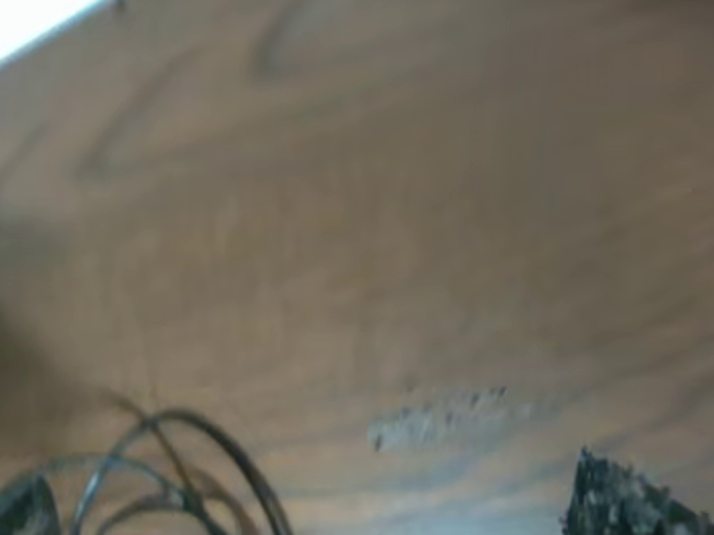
**Question:** Are the camera and pixel column 230, row 418 separated by more than 0.2 metres? Yes or no?
**Answer:** Yes.

**Question:** What depth does the camera see pixel column 327, row 513 at? [m]
**Answer:** Approximately 0.343 metres.

**Question:** Pixel column 230, row 418 is how far from pixel column 67, row 25? [m]
**Answer:** Approximately 0.292 metres.

